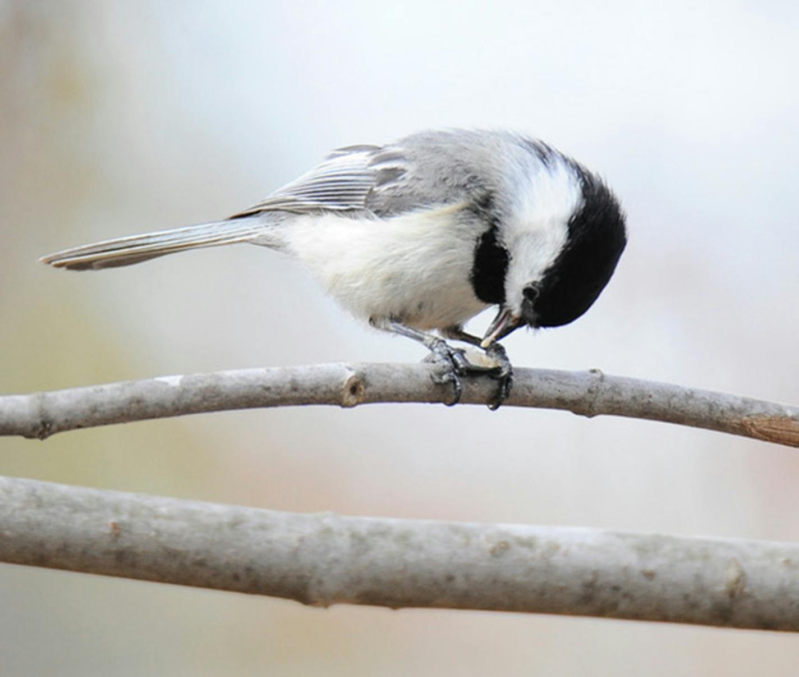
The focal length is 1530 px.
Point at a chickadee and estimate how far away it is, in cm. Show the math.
Pixel: (429, 237)
Endpoints: (45, 257), (625, 241)
Span in the image = √((625 − 45)² + (257 − 241)²) = 580 px
Actual span ≈ 11.8 cm
Depth = focal length × actual span / span in the image = 1530 × 11.8 / 580 = 31.1 cm
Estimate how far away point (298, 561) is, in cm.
19.8
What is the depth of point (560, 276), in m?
0.294
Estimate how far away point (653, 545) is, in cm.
20.3
